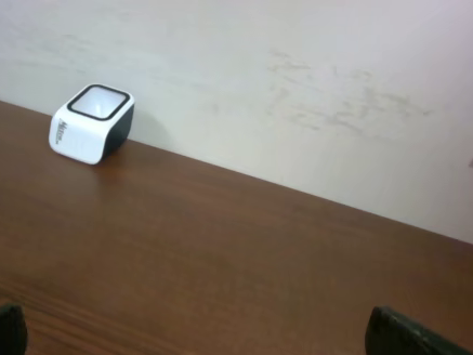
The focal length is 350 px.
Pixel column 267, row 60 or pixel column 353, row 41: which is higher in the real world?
pixel column 353, row 41
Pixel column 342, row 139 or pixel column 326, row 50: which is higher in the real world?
pixel column 326, row 50
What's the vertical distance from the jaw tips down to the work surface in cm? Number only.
17.4
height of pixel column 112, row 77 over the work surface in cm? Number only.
10.2
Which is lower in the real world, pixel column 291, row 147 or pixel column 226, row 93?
pixel column 291, row 147
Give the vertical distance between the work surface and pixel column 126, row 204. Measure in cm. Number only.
0.0
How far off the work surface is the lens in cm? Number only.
24.8
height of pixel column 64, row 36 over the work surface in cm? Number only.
14.5
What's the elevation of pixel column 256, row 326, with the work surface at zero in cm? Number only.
0.0
